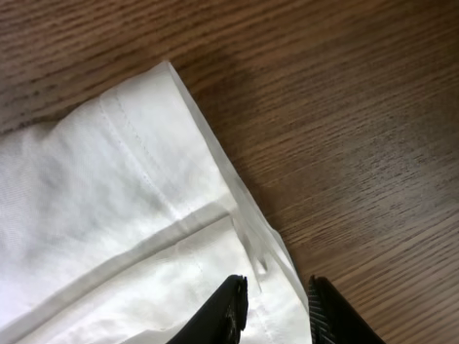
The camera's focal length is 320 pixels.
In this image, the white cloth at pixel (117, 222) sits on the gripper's left.
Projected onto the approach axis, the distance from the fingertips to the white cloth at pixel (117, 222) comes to 1.5 inches.
